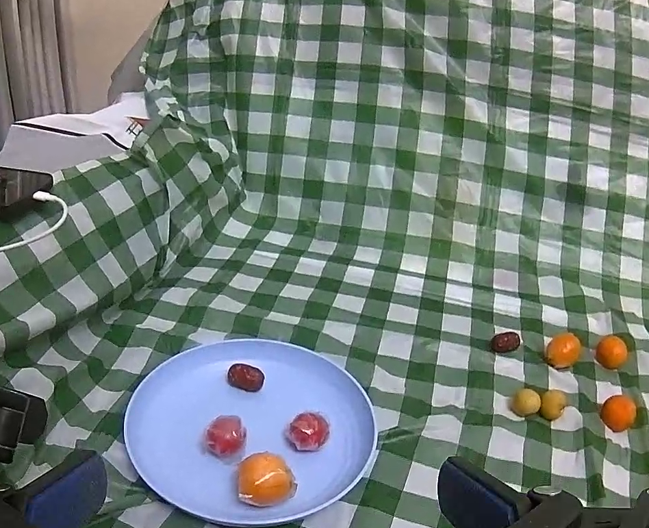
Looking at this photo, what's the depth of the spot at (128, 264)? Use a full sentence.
The spot at (128, 264) appears at a camera distance of 506 mm.

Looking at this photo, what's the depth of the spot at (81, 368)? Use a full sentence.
The spot at (81, 368) appears at a camera distance of 410 mm.

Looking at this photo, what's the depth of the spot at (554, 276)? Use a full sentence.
The spot at (554, 276) appears at a camera distance of 621 mm.

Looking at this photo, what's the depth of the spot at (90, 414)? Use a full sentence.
The spot at (90, 414) appears at a camera distance of 380 mm.

